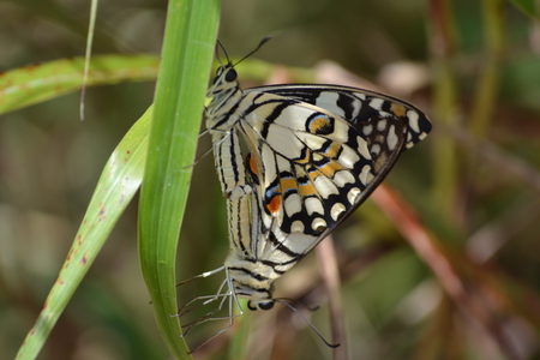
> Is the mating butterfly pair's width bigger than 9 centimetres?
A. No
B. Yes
A
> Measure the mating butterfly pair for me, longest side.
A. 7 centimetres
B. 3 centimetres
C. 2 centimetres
A
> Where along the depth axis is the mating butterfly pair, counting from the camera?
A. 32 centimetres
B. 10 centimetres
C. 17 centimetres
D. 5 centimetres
C
